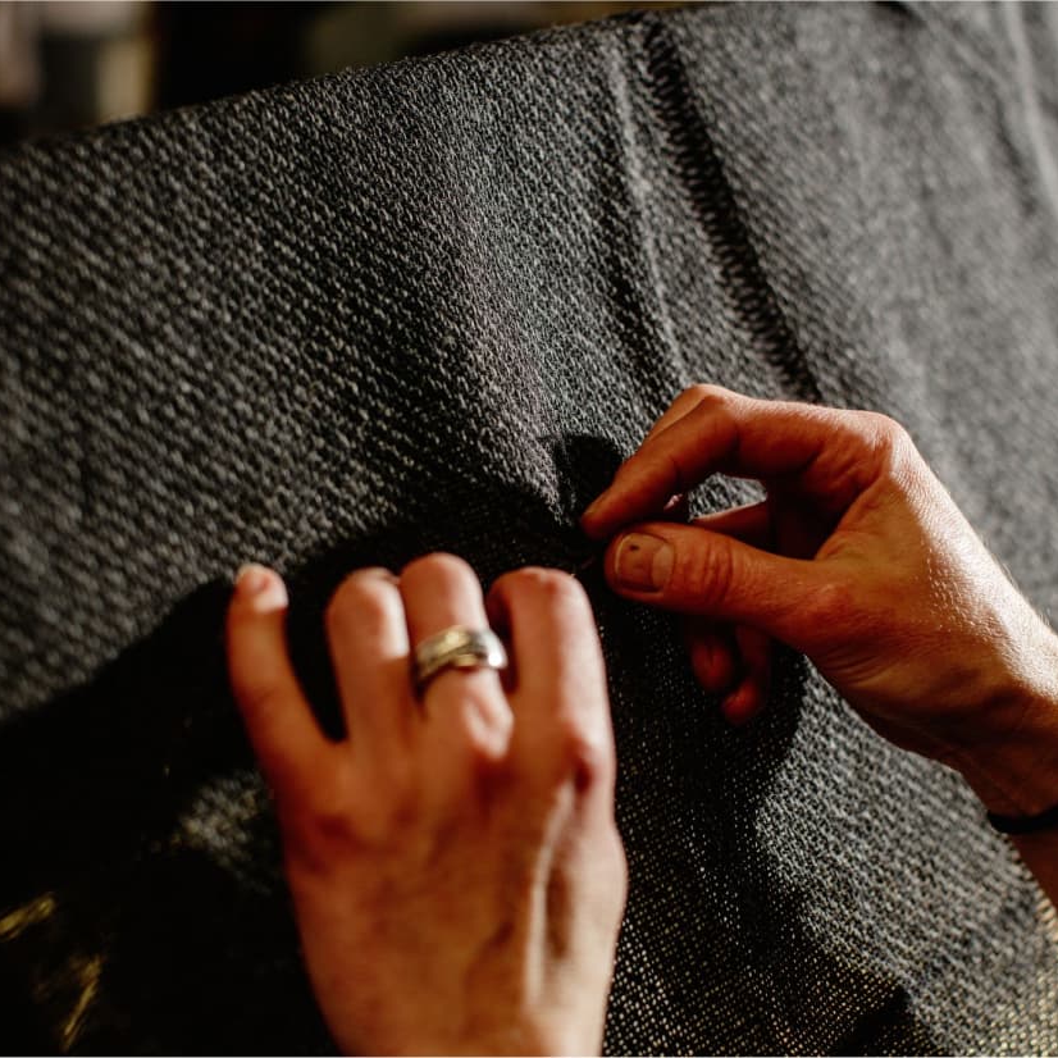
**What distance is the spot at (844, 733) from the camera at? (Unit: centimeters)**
approx. 41.4 cm

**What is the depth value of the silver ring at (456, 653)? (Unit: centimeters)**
approx. 28.5 cm

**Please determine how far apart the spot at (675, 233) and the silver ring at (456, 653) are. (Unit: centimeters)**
approx. 18.7 cm

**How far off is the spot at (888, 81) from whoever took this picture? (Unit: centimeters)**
approx. 49.6 cm

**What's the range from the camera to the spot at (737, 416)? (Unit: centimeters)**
approx. 35.3 cm

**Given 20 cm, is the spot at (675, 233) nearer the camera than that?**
no

